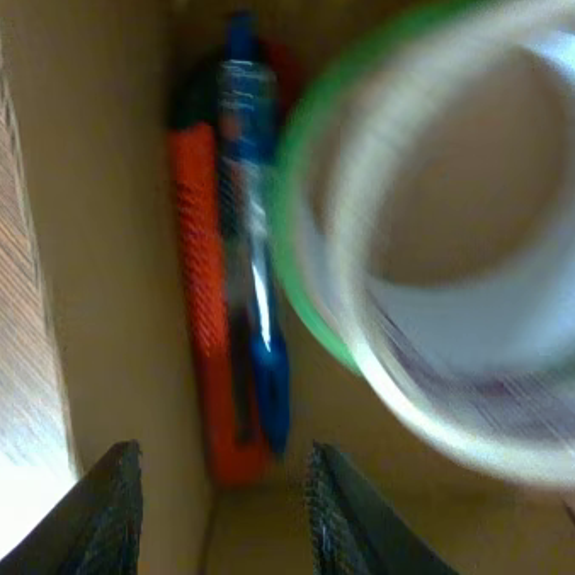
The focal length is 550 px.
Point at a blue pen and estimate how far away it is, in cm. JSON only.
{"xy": [249, 106], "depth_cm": 14.6}
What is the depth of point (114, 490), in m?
0.075
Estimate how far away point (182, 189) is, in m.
0.157
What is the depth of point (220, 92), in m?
0.148
